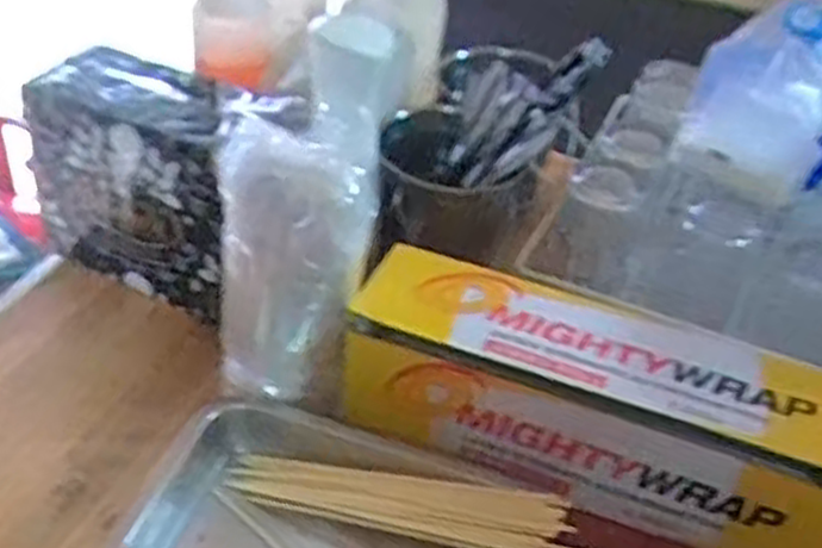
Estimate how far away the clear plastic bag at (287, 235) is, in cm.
65.9
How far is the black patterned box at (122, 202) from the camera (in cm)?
81.0
